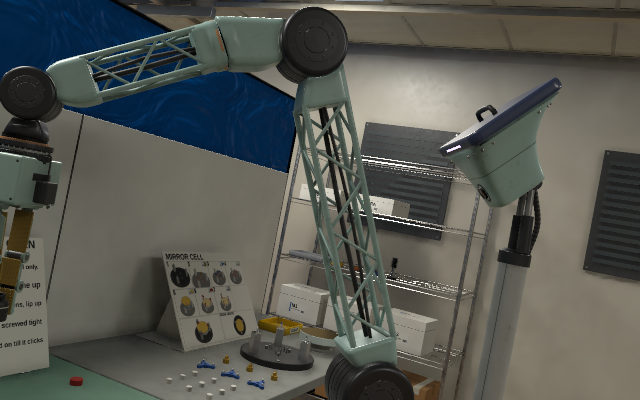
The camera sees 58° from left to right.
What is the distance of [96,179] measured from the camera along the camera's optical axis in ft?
5.064

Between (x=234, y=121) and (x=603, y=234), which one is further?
(x=603, y=234)

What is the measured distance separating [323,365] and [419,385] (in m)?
1.831

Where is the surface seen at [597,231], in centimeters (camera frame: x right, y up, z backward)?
(169.6, -19.3, -355.4)

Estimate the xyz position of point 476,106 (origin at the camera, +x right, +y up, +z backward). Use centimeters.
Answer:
(106.8, 63.8, -396.7)

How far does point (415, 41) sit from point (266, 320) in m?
2.605

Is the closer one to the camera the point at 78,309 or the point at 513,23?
the point at 78,309

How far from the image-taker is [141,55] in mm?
1677

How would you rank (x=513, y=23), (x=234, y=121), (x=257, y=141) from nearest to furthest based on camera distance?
(x=234, y=121) → (x=257, y=141) → (x=513, y=23)

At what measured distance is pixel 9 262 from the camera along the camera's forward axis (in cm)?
96.6

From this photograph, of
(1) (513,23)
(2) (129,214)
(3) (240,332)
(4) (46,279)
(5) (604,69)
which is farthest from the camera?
(5) (604,69)

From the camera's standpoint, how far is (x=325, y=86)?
1017mm

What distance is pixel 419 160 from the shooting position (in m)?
4.057

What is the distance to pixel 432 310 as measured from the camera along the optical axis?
3961 millimetres

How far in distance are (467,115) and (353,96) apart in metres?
0.870

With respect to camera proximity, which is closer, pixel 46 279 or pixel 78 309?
pixel 46 279

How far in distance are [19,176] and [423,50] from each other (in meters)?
3.643

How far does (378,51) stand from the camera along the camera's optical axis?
4.311 metres

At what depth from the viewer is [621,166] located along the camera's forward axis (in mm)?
3531

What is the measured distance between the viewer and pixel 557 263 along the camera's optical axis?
144.08 inches

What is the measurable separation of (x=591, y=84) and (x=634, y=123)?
1.166 feet

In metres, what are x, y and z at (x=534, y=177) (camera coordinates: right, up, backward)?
(0.376, 0.039, -1.019)

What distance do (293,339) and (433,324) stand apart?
1668mm
